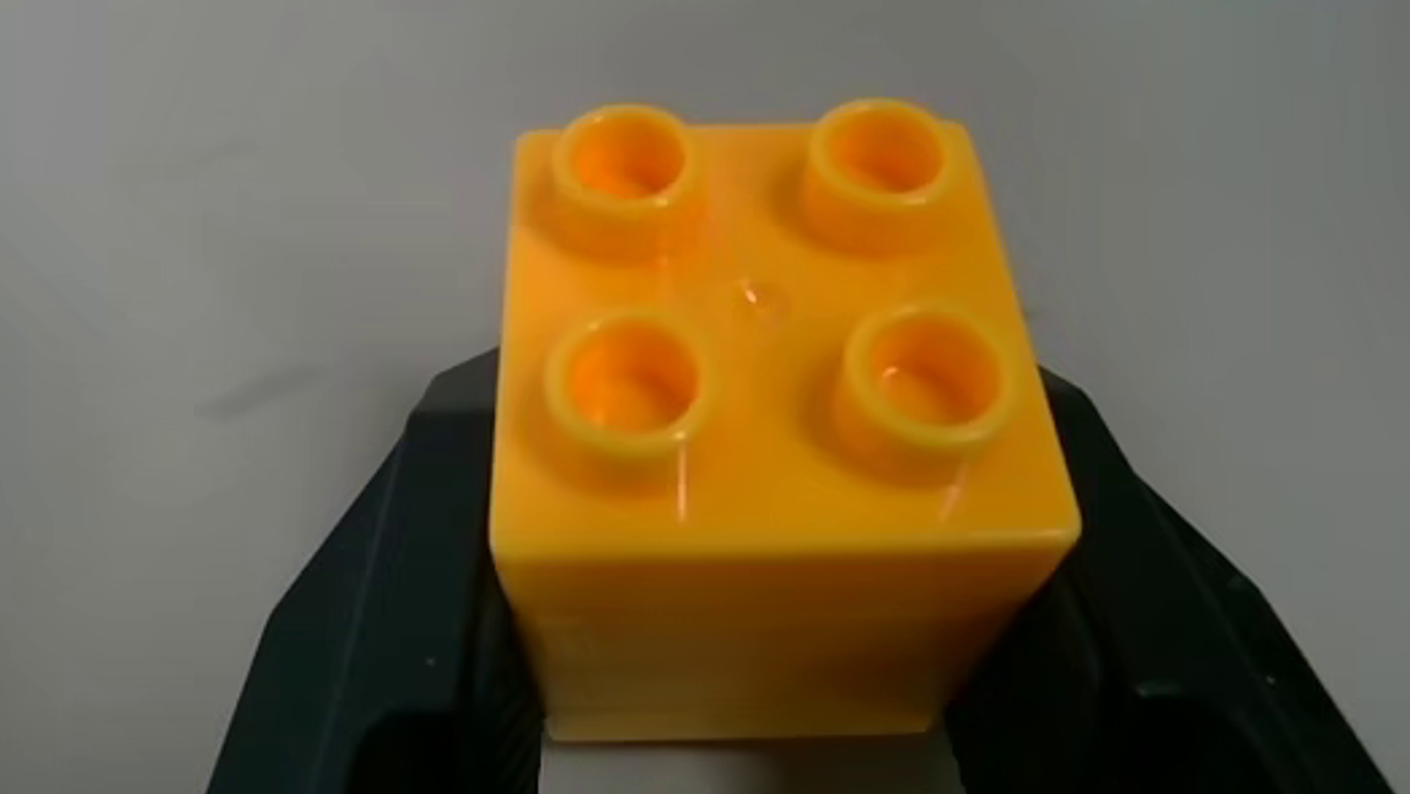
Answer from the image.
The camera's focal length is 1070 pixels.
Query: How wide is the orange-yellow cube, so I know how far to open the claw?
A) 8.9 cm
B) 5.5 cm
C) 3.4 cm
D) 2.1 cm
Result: C)
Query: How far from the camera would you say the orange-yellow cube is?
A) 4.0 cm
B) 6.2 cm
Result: B)
